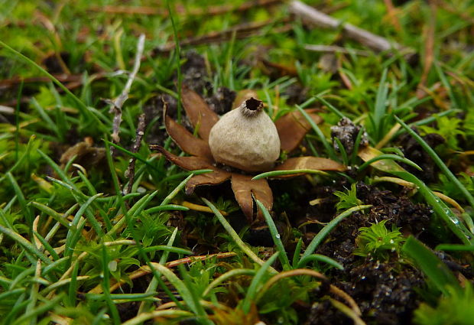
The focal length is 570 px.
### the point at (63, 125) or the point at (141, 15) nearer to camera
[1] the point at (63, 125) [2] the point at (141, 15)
1

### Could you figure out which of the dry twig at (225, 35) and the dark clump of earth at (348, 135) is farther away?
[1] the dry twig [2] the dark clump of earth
1

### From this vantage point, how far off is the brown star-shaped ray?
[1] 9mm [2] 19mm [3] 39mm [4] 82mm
4

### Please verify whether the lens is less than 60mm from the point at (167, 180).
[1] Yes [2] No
2

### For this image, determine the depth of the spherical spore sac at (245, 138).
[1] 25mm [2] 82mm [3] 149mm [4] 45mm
2

